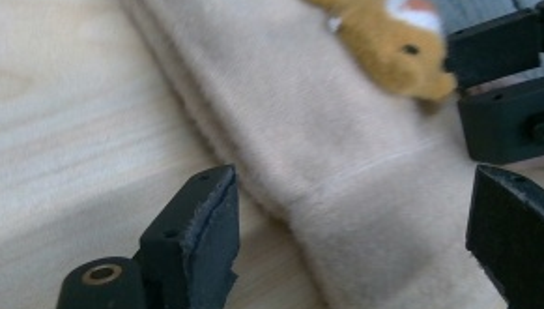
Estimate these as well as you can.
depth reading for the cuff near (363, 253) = 0.110 metres.
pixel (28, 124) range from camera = 0.122 metres.
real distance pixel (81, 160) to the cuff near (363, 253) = 0.085 metres.
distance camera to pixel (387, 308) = 0.106 metres.
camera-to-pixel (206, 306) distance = 0.077 metres.
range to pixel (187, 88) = 0.133 metres.
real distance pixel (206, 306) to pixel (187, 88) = 0.075 metres.
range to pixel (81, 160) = 0.124 metres.
